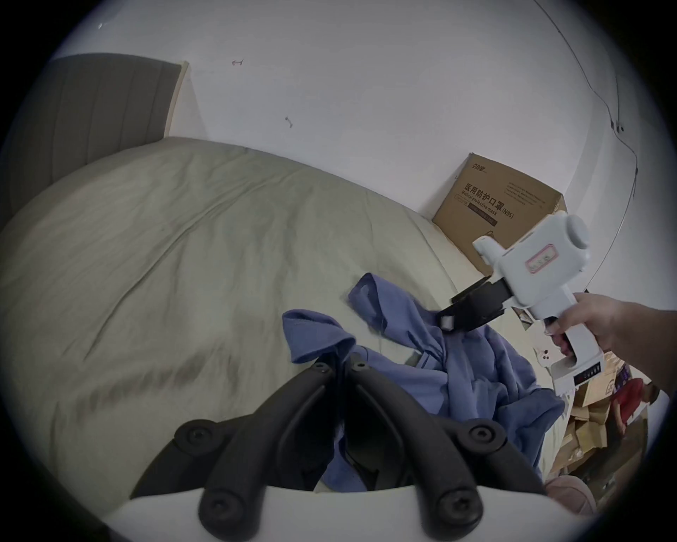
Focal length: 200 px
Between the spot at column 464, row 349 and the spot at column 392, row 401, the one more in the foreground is the spot at column 392, row 401.
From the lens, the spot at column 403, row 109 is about 70.3 centimetres away.
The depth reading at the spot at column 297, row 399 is 6.6 centimetres.
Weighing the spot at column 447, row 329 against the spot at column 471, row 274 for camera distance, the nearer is the spot at column 447, row 329.
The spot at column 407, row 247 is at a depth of 47.1 centimetres.
